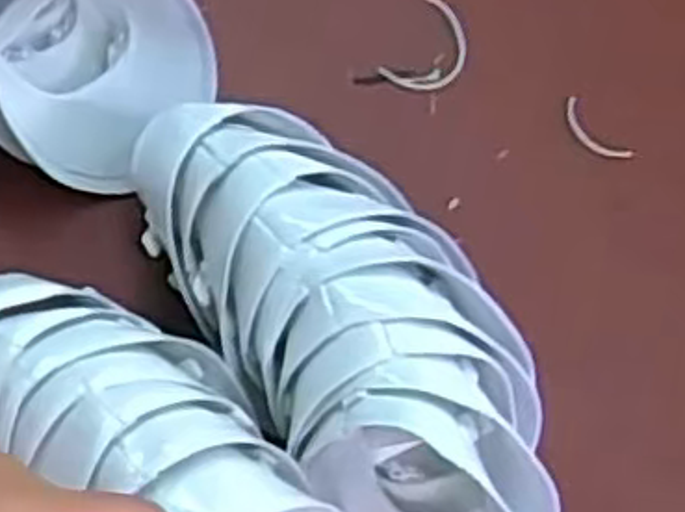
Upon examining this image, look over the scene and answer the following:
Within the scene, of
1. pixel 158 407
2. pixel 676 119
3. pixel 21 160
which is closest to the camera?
pixel 158 407

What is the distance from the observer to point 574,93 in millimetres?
705

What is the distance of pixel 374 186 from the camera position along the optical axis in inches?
23.19

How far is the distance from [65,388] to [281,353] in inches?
4.01

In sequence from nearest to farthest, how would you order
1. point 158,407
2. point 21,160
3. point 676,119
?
point 158,407 < point 21,160 < point 676,119

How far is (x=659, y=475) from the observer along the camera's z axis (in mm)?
628

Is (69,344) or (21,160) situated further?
(21,160)

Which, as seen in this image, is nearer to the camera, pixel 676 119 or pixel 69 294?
pixel 69 294

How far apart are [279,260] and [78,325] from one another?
9.9cm

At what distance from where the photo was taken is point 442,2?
70.9 centimetres

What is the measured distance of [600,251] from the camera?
2.212 feet

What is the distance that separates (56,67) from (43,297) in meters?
0.141

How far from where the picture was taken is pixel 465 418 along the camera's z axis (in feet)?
1.744

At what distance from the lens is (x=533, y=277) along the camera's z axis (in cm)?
66.7

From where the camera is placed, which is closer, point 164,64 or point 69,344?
point 69,344

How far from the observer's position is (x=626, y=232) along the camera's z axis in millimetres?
679

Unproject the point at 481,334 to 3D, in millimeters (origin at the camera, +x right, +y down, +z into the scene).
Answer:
(64, 36, 550)

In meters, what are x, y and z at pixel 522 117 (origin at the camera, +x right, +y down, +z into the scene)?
(0.102, -0.078, 0.702)

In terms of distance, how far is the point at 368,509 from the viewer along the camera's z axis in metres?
0.590

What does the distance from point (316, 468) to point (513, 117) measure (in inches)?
9.73

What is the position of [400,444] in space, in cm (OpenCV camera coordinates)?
(2.9, 9.3, 58.8)

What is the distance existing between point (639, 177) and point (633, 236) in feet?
0.117

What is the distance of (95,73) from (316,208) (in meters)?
0.162
